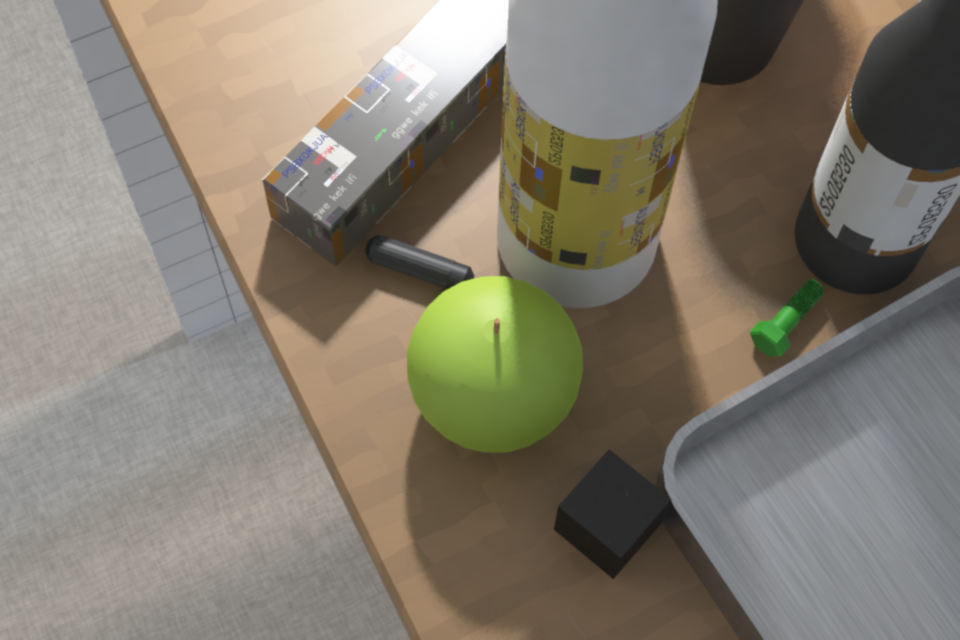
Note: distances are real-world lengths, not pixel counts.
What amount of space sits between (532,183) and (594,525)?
0.469ft

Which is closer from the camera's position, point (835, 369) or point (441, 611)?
point (441, 611)

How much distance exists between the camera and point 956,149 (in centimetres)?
60.1

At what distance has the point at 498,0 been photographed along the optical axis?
74.0 centimetres

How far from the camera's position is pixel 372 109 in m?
0.713

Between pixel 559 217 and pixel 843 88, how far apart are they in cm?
20.8

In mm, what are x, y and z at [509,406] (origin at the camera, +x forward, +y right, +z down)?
(631, 12, 35)

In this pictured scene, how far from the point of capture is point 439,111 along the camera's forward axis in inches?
28.08

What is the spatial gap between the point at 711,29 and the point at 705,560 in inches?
8.73

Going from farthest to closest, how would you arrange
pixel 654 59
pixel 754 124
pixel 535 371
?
pixel 754 124 > pixel 535 371 > pixel 654 59

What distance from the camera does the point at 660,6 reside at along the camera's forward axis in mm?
528

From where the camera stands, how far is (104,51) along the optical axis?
1.226m

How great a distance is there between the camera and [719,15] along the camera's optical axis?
0.703 metres

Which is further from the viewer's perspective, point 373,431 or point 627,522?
point 373,431

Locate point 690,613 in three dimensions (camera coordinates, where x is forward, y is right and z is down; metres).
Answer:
(0.656, 0.089, 0.125)

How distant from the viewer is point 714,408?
2.172 ft

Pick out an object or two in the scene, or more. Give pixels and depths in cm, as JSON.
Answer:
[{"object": "screwdriver", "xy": [417, 262], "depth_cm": 70.8}]

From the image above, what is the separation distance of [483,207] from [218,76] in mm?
150
